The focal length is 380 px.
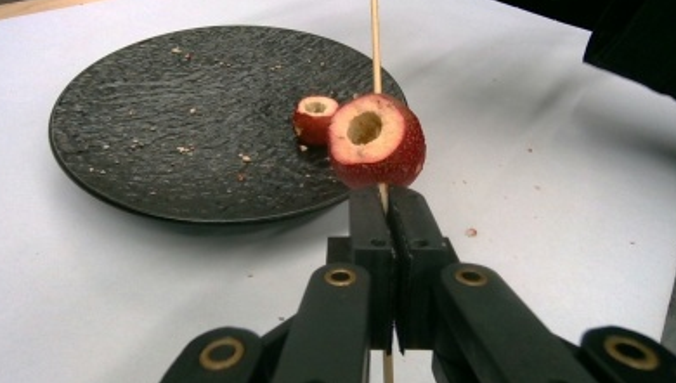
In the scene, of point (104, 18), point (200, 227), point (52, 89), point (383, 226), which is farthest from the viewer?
point (104, 18)

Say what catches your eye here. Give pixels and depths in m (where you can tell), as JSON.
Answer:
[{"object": "matt black plate", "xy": [151, 118], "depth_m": 0.232}, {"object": "pale tan skewer", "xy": [377, 40]}]

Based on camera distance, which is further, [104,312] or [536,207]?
[536,207]

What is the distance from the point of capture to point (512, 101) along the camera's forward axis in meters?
0.31

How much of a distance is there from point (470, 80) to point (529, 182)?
126 millimetres

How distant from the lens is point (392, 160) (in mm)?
92

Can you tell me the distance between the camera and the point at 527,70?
35.0 centimetres

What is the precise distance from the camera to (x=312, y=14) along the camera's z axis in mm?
396

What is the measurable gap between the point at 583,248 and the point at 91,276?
0.25 meters

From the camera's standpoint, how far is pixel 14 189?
0.656 ft

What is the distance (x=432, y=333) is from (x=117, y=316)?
140mm

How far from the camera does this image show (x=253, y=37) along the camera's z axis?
30.4 cm

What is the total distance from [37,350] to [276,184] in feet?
0.39

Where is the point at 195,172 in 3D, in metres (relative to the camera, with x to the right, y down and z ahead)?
(-0.077, -0.010, 0.203)

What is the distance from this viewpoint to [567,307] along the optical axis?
0.18 m

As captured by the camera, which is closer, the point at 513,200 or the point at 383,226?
the point at 383,226

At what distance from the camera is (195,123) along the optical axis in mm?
235

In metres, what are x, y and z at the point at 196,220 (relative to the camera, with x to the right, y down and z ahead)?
(-0.062, 0.013, 0.165)
